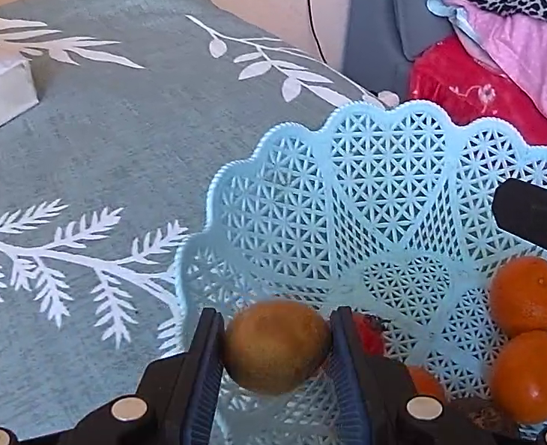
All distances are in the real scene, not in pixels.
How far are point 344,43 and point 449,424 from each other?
1.67 meters

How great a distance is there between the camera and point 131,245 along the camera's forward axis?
23.6 centimetres

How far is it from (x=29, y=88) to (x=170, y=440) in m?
0.32

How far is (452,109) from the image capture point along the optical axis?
1280 millimetres

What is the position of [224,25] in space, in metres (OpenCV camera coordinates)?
(-0.050, -0.200, 0.438)

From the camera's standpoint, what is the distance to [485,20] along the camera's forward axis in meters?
1.14

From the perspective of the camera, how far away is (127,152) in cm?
28.8

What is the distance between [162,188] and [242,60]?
0.17 metres

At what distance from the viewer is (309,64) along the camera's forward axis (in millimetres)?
374

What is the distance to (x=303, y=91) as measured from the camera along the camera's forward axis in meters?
0.34

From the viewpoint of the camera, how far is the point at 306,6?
1393 millimetres

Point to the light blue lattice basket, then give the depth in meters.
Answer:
[387, 189], 0.239 meters

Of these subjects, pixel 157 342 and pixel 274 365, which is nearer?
pixel 274 365

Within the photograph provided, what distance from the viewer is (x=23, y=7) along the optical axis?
0.42 m

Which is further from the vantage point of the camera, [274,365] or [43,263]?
[43,263]

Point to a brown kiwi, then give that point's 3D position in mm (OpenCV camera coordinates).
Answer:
(278, 344), at (1, 30, 110)

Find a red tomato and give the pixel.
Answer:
(369, 335)

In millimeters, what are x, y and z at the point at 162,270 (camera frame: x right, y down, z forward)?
(-56, 24, 227)

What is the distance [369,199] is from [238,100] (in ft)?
0.47

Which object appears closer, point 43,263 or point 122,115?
point 43,263
